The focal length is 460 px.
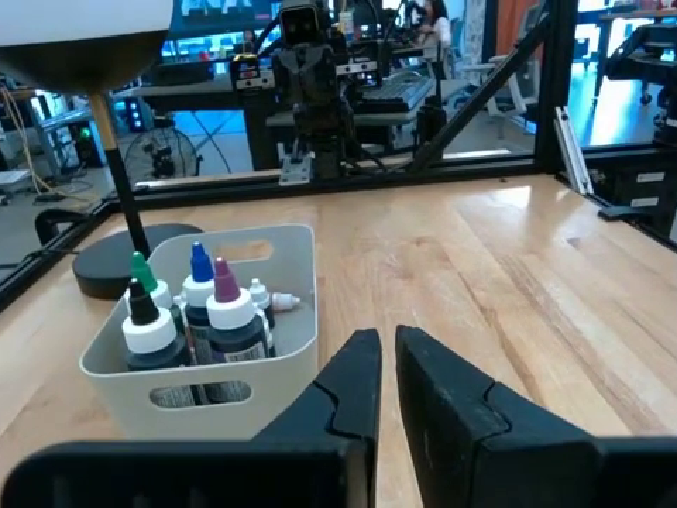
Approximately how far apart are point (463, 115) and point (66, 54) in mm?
539

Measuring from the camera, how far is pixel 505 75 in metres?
0.69

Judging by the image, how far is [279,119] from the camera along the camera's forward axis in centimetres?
109.3

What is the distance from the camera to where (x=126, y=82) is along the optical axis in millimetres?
448

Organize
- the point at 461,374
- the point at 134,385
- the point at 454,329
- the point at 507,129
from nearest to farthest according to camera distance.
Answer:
the point at 461,374, the point at 134,385, the point at 454,329, the point at 507,129

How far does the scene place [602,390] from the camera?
31.7 cm

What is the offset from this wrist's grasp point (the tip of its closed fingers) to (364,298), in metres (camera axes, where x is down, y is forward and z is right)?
(0.024, 0.344, 0.015)

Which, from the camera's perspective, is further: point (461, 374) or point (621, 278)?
point (621, 278)

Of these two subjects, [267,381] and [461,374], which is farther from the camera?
[267,381]

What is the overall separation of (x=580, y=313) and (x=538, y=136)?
1.417 ft

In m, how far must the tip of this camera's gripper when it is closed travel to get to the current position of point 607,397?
0.28

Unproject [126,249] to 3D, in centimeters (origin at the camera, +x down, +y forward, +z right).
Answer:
(-0.6, 54.6, -25.4)

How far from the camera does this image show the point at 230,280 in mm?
269

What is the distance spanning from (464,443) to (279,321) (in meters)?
0.37

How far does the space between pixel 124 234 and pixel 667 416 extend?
1.912 feet

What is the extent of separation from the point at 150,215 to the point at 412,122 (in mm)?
555

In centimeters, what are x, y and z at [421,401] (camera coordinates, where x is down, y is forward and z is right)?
(2.7, 8.2, 1.5)

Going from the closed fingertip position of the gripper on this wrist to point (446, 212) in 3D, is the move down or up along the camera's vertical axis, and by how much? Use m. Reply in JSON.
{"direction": "up", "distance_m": 0.078}

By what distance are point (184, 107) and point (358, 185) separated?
0.69 m

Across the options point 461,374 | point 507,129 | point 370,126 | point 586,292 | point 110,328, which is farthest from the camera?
point 507,129

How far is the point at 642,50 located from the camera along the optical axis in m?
0.80

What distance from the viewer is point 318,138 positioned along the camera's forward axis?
29.11 inches

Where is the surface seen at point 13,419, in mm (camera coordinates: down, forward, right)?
(124, 338, -244)

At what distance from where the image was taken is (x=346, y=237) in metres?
0.58

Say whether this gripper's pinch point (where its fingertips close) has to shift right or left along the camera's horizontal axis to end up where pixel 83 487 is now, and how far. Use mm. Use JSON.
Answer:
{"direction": "left", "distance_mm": 31}

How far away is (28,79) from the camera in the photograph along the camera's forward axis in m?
0.41

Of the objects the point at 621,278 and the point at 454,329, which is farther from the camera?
the point at 621,278
